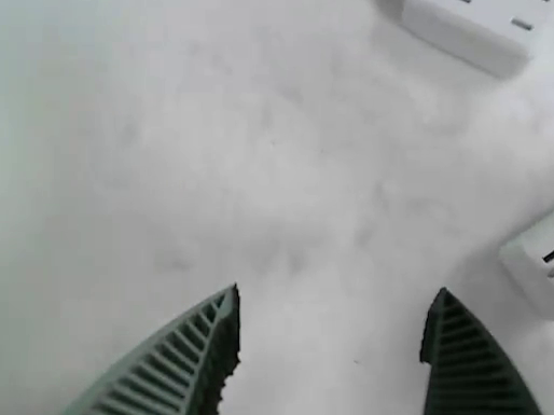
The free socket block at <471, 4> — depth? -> 15.7 centimetres
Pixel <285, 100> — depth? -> 16.9 centimetres
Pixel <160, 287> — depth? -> 16.4 centimetres
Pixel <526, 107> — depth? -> 16.2 centimetres
